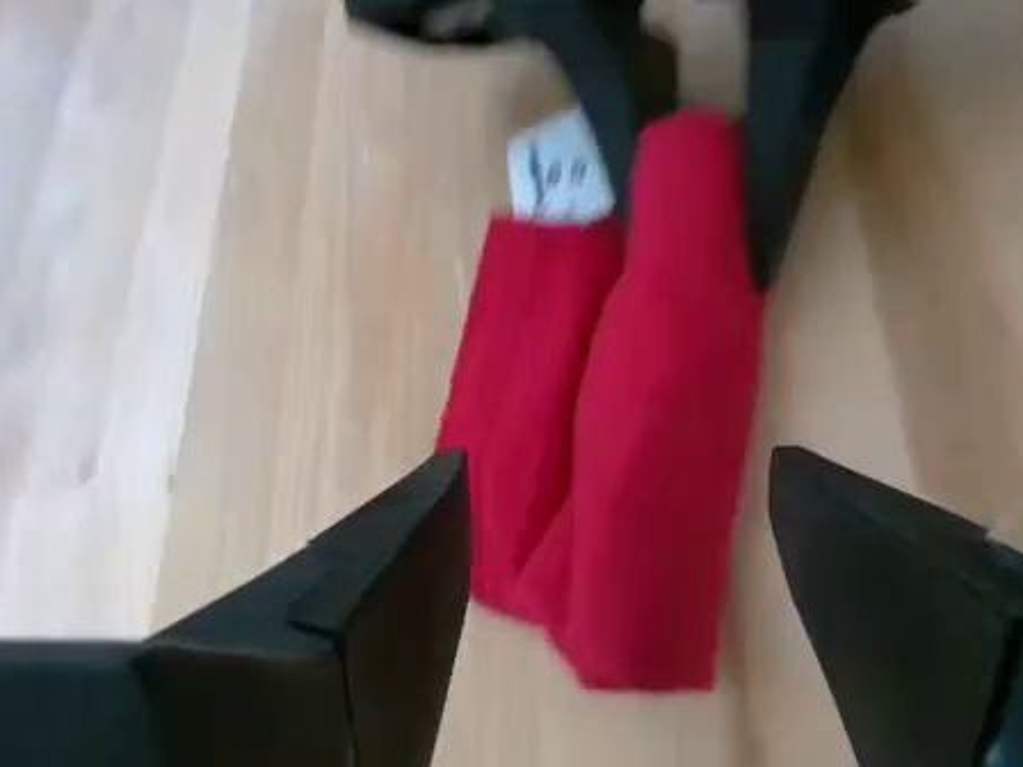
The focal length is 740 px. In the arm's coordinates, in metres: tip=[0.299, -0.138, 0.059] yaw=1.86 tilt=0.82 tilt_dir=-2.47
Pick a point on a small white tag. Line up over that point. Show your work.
Small white tag: pixel (556, 165)
Where the gripper would land: (707, 555)
Error right in the picture ≈ -0.039 m
Error up in the picture ≈ 0.125 m
Picture right, in the arm's axes = (cos(yaw), sin(yaw)) = (cos(1.86), sin(1.86)) = (-0.285, 0.958)
Picture up, in the arm's axes = (-sin(yaw), cos(yaw)) = (-0.958, -0.285)
Move = error right * picture right + error up * picture up = -0.039 * (-0.285, 0.958) + 0.125 * (-0.958, -0.285) = (-0.109, -0.073) m
Target = tip + move = (0.299, -0.138) + (-0.109, -0.073) = (0.190, -0.211) m
Distance to move = sqrt((-0.109)^2 + (-0.073)^2) = 0.131 m
Lined up before moving (within 0.02 m)? 0.131 >= 0.02, so no
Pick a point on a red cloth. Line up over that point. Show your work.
Red cloth: pixel (613, 571)
Where the gripper would land: (707, 555)
Error right in the picture ≈ -0.020 m
Error up in the picture ≈ -0.003 m
Picture right, in the arm's axes = (cos(yaw), sin(yaw)) = (cos(1.86), sin(1.86)) = (-0.285, 0.958)
Picture up, in the arm's axes = (-sin(yaw), cos(yaw)) = (-0.958, -0.285)
Move = error right * picture right + error up * picture up = -0.020 * (-0.285, 0.958) + (-0.003) * (-0.958, -0.285) = (0.009, -0.018) m
Target = tip + move = (0.299, -0.138) + (0.009, -0.018) = (0.308, -0.156) m
Distance to move = sqrt(0.009^2 + (-0.018)^2) = 0.02012 m
Lined up before moving (within 0.02 m)? 0.02012 >= 0.02, so no
